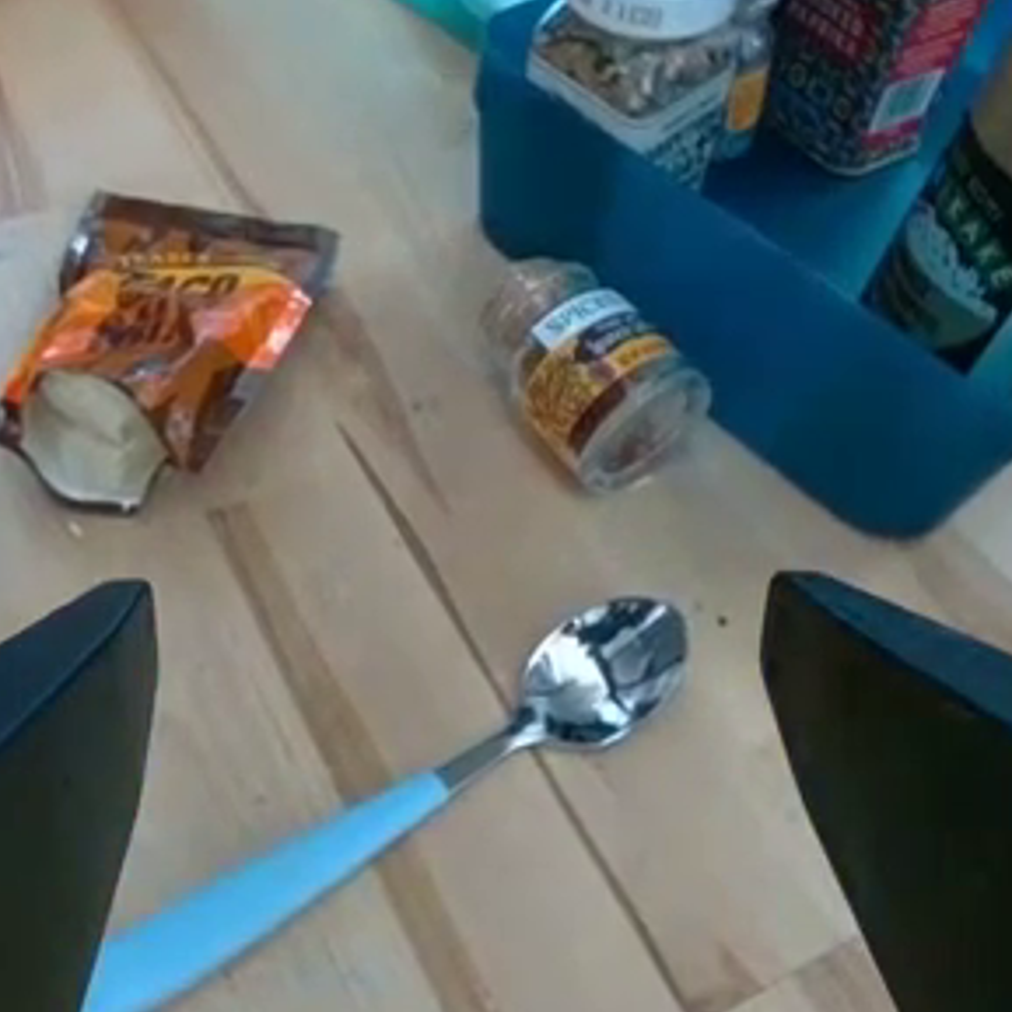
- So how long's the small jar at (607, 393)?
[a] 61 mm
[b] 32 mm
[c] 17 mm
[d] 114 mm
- a
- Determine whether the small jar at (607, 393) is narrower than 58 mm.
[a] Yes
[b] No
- a
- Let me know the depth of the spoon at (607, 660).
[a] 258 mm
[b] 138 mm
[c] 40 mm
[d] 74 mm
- a
